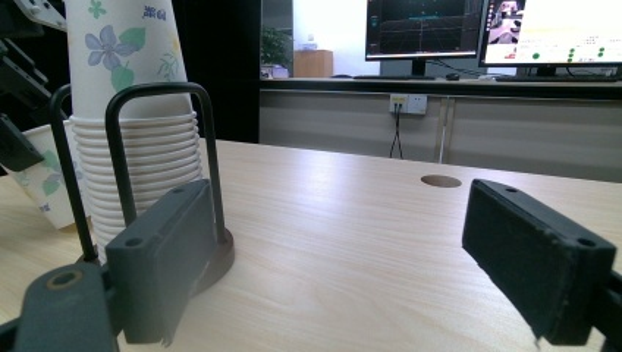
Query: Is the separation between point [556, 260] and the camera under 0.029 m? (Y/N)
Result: N
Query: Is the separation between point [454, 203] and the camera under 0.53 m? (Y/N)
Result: Y
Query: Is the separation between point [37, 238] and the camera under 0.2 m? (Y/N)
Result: N
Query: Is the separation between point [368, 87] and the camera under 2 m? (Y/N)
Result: Y
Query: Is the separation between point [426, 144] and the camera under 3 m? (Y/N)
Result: Y
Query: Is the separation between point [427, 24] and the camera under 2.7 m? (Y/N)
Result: Y
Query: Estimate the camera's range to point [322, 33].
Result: roughly 3.65 m
